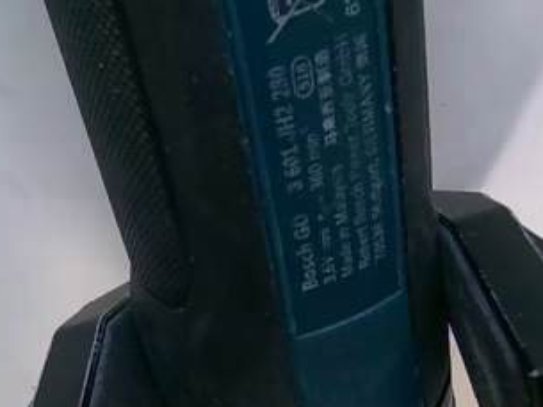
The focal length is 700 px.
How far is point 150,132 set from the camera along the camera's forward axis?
0.201ft

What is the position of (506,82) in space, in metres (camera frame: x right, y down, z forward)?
(0.031, -0.016, 0.095)

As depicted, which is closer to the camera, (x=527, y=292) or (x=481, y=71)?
(x=527, y=292)

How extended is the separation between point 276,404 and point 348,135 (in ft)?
0.101

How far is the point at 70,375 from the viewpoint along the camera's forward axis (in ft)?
0.230

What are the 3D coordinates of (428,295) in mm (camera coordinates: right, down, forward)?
(17, 10, 77)

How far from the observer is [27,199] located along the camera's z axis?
0.093 m

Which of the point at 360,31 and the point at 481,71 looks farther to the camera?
the point at 481,71

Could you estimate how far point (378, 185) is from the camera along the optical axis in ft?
0.214

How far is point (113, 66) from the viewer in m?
0.060

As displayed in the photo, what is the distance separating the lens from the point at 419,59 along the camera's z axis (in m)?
0.066

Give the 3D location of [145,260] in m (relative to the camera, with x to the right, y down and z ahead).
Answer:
(-0.013, 0.006, 0.070)

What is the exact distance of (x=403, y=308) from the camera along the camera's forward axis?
0.074m

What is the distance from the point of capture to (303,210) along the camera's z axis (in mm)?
63

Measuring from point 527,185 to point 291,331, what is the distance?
0.172 ft

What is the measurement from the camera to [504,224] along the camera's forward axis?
0.077m

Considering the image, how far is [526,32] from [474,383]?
4.5 cm

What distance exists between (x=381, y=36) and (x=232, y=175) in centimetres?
1.8
